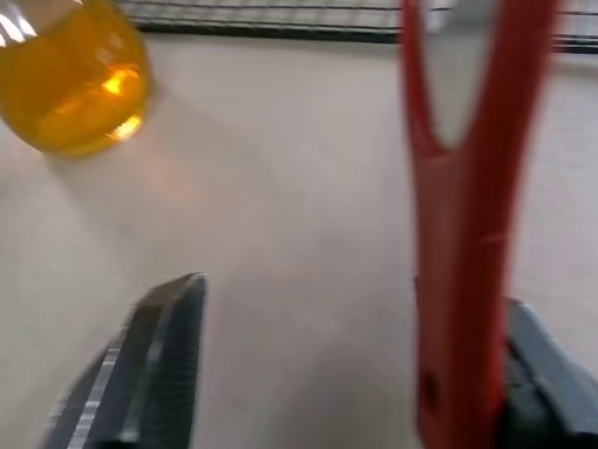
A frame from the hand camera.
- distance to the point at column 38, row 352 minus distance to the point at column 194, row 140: -3.9 centimetres
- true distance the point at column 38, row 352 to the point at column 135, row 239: 4.1 centimetres
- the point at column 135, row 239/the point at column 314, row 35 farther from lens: the point at column 314, row 35
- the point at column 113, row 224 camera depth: 14.1 centimetres
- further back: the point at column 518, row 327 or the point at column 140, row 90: the point at column 140, row 90
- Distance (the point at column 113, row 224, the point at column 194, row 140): 3.9 centimetres
